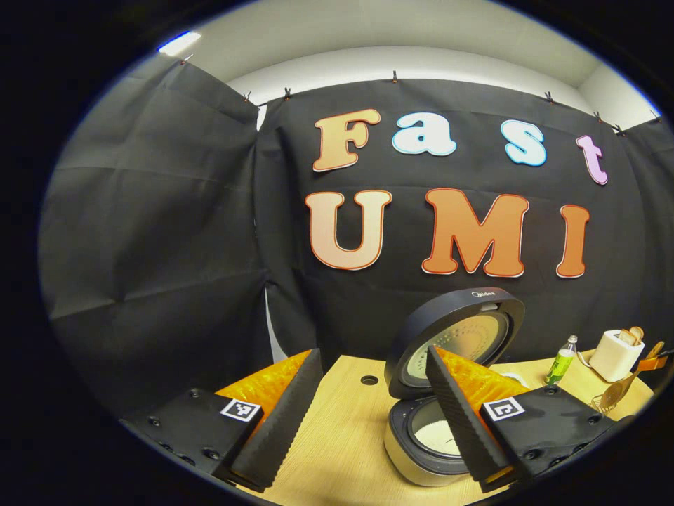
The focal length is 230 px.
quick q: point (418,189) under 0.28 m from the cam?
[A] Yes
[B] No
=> B
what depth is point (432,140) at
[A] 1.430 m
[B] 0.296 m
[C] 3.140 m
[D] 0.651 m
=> D
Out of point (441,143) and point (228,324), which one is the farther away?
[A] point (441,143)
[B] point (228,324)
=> B
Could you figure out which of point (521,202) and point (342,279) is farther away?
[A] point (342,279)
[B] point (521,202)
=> A
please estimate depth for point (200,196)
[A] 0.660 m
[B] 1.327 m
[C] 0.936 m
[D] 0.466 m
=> A
